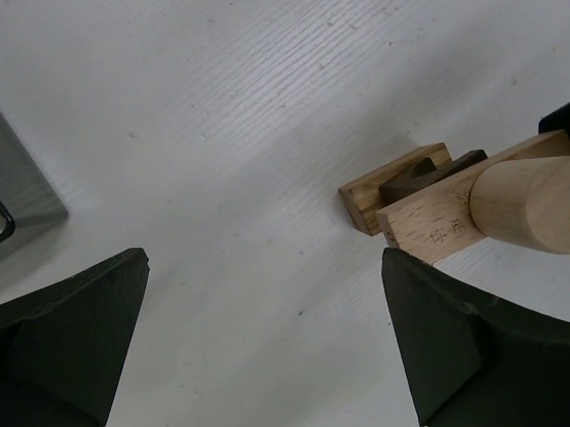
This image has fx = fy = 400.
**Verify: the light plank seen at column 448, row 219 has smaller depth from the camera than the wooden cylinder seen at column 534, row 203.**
Nope.

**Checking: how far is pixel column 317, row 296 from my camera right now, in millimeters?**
The camera is 249 millimeters from pixel column 317, row 296.

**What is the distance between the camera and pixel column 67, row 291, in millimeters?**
About 99 millimeters from the camera.

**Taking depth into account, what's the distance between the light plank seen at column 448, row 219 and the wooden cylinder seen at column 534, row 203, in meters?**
That's roughly 0.032 meters.

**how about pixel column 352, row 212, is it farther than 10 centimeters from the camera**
Yep.

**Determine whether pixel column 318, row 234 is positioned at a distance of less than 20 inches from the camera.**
Yep.

